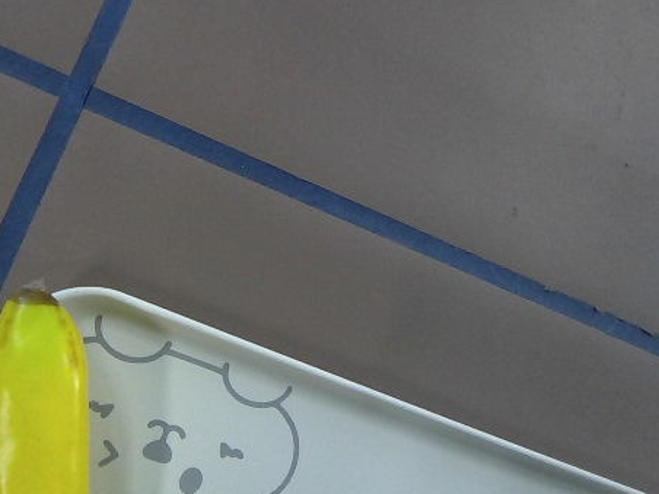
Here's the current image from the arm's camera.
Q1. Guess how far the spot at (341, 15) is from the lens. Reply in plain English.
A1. The spot at (341, 15) appears at a camera distance of 30.8 cm.

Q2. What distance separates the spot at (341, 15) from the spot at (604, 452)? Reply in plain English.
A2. The actual distance between the spot at (341, 15) and the spot at (604, 452) is close to 24.7 cm.

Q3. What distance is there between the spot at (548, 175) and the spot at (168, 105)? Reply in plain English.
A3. Going straight from the spot at (548, 175) to the spot at (168, 105) covers 18.8 cm.

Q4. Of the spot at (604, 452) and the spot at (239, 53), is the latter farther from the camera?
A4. No

